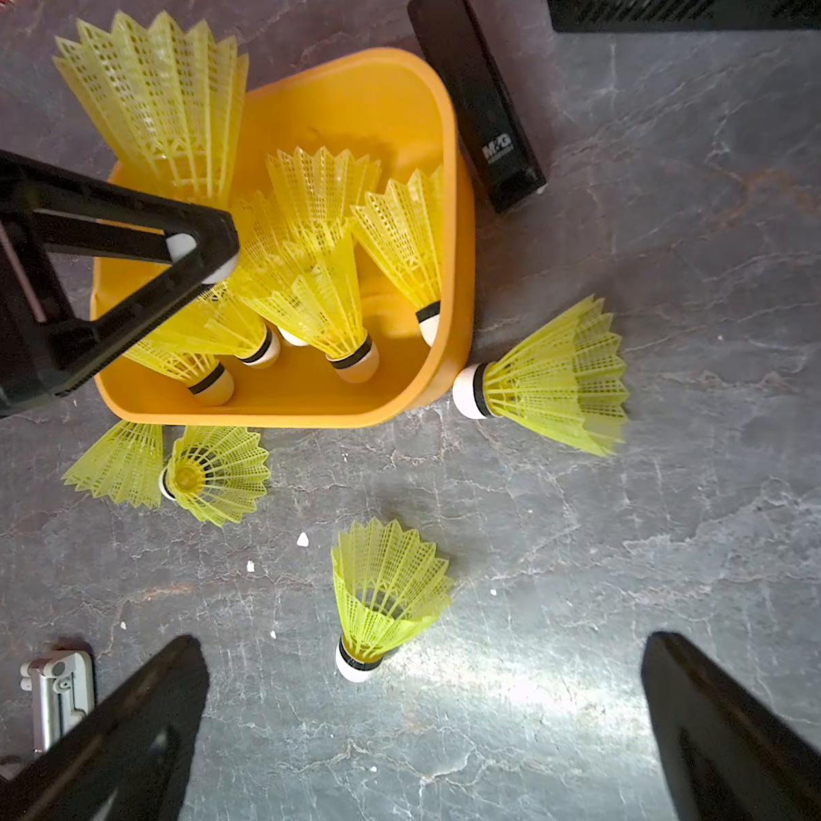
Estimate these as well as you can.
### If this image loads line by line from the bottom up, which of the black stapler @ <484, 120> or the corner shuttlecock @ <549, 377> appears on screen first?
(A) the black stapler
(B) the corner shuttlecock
(B)

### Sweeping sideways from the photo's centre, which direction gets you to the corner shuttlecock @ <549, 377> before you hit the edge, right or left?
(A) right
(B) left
(A)

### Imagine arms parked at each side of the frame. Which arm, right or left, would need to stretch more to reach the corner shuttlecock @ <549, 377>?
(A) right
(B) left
(B)

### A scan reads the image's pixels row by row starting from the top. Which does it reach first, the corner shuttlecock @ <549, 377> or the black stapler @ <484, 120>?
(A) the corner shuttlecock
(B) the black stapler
(B)

